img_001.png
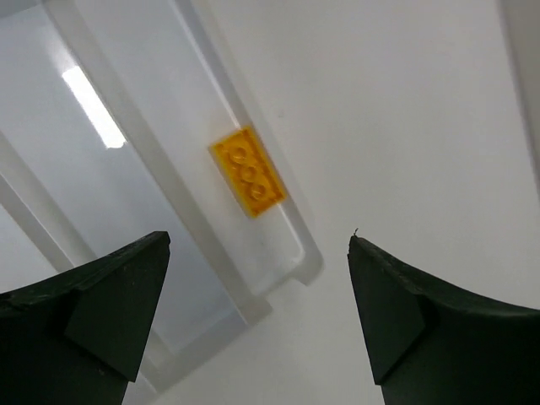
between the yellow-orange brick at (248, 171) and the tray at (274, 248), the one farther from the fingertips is the tray.
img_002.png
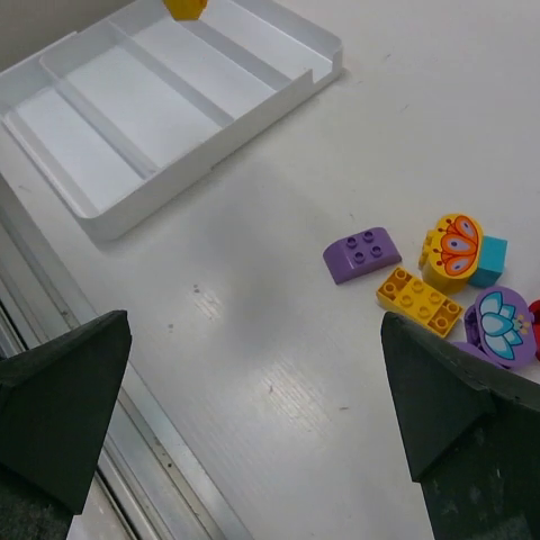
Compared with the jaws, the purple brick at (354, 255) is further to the right in the image.
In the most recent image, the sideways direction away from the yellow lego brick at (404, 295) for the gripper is left.
